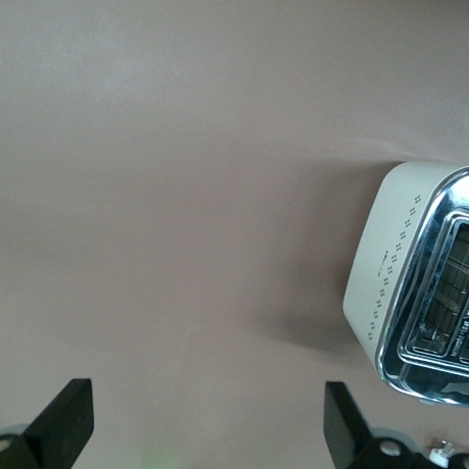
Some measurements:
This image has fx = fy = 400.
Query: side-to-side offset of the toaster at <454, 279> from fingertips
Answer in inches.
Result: right by 9.4 in
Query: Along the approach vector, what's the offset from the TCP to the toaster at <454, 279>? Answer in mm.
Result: approx. 246 mm
